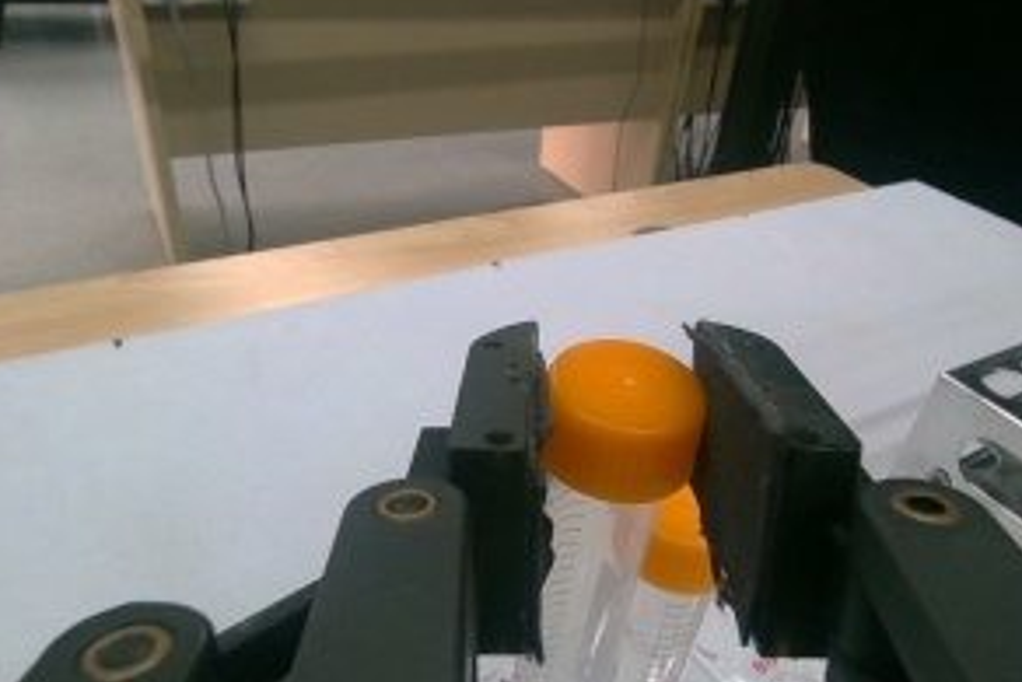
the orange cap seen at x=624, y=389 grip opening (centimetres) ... 1.9
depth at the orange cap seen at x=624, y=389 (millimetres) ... 102
